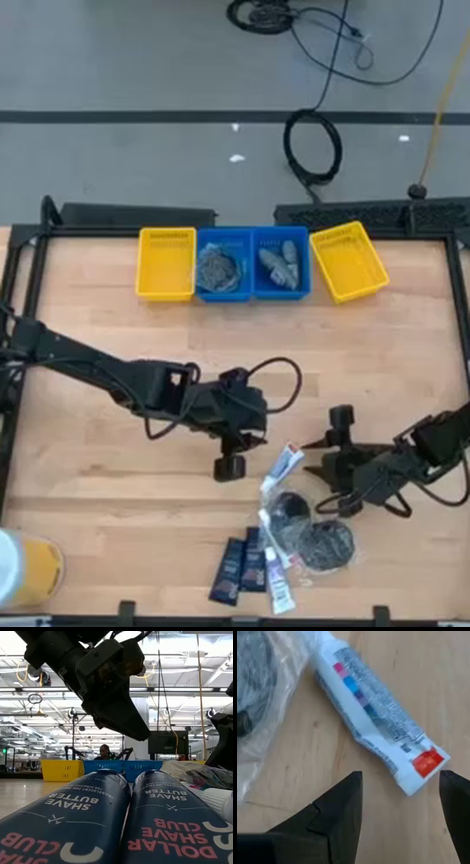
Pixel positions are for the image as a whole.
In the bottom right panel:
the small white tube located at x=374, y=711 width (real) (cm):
3
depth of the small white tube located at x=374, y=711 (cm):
12
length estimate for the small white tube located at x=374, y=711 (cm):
9
